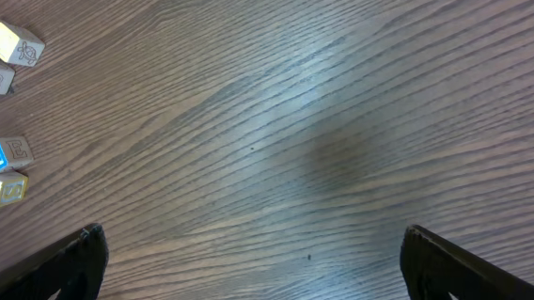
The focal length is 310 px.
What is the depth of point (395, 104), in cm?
25.2
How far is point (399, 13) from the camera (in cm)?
24.7
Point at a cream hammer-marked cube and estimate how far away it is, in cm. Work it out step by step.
Pixel: (15, 45)
Endpoints: (7, 61), (23, 29)
Size in the image = sqrt((23 - 7)**2 + (61 - 29)**2) = 36 px
Physical size ~ 3.6 cm
Distance from the camera = focal length * physical size / size in the image = 310 * 3.6 / 36 = 31.0 cm
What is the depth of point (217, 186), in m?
0.29
